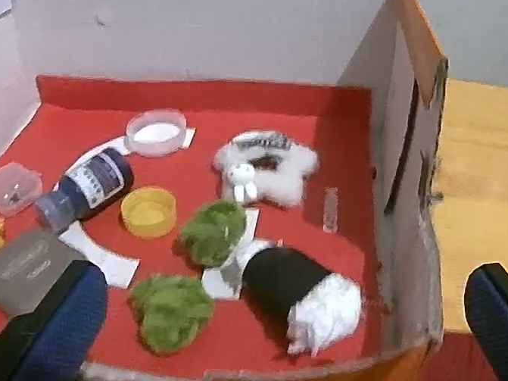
Would `dist(the black-and-white plush roll) < dist(the white plush)` evaluate to true, with dist measured from the camera? yes
Dragging a cursor across the photo from the right edge to the left edge, which would it pass first, the blue bottle at (91, 184) or the black-and-white plush roll? the black-and-white plush roll
In a mirrored, selfie-style preview of this shot, which way from the blue bottle at (91, 184) is the white plush: left or right? left
